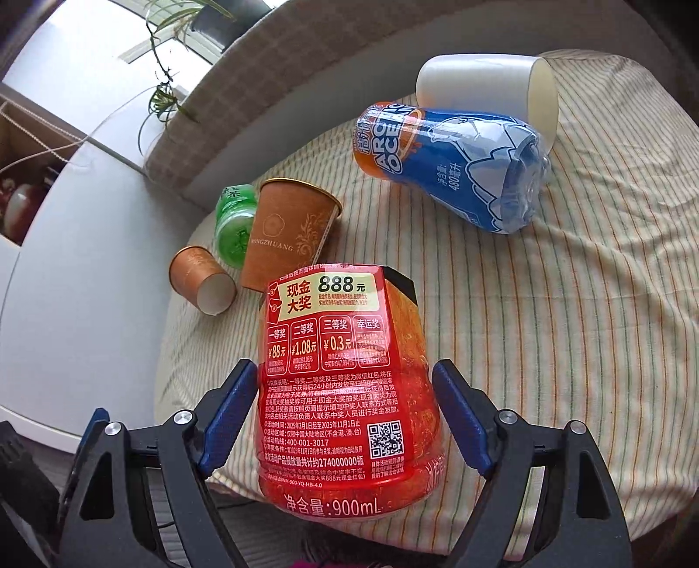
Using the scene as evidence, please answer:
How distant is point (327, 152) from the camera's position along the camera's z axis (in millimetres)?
290

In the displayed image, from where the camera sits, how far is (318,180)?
0.910 ft

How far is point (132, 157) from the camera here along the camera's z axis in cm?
44.0

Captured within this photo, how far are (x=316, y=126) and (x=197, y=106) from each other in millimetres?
225

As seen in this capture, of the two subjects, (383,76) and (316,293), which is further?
(383,76)

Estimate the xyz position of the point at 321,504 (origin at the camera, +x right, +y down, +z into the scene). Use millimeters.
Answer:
(-8, 72, 69)

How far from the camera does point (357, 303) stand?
0.10 m

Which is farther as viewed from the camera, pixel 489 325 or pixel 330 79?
pixel 330 79

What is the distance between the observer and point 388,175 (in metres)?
0.17

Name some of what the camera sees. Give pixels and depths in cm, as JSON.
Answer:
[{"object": "red bottle", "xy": [345, 376], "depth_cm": 8.8}, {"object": "blue bottle", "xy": [455, 166], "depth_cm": 11.0}, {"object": "brown cup", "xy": [291, 234], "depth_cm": 18.2}]

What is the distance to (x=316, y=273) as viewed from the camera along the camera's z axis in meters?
0.11

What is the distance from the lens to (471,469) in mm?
103

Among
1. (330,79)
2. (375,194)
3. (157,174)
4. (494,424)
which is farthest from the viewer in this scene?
(157,174)

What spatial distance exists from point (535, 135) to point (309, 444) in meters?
0.16

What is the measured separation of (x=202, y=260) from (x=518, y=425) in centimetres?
31.9

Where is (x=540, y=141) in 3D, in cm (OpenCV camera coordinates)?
(9.5, -7.2, 9.0)

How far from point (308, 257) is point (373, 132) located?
99mm

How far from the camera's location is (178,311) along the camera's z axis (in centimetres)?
39.9
